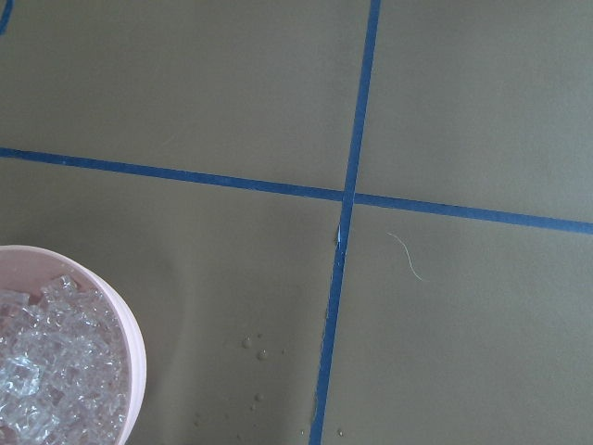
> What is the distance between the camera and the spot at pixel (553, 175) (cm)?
roughly 40.3 cm
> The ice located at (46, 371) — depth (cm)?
roughly 34.4 cm
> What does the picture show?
It shows a flat grey-brown surface crossed by blue lines, with a few small drops, a thin pale strand, and part of a pink bowl holding clear, ice-like chunks at the lower left.
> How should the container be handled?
Grip it by the rim and keep it level so the loose clear pieces don't spill.
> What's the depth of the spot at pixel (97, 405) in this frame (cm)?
roughly 34.8 cm
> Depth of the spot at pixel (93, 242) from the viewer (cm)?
roughly 41.9 cm
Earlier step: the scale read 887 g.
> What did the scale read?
The scale read 887 g.
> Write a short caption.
A pale pink bowl of clear, ice-like pieces beside blue lines on a dull grey-brown surface.
